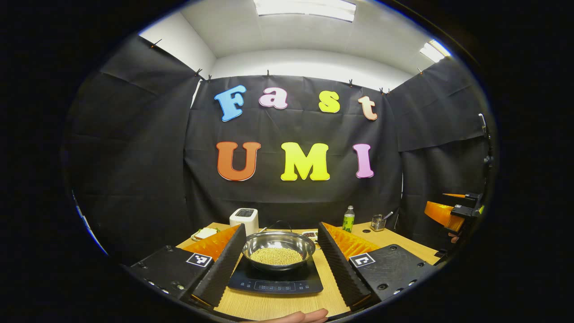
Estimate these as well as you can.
**Question:** Depth estimate for the spot at (347,104), please. I need it in cm. Return JSON.
**Answer:** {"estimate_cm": 103.7}

**Question:** I'd like the distance from the camera to the spot at (295,161). I need it in cm. Return JSON.
**Answer:** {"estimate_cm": 96.8}

**Question:** Compared with the spot at (228,168), is the spot at (355,74) closer to the camera? Return JSON.
**Answer:** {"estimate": false}

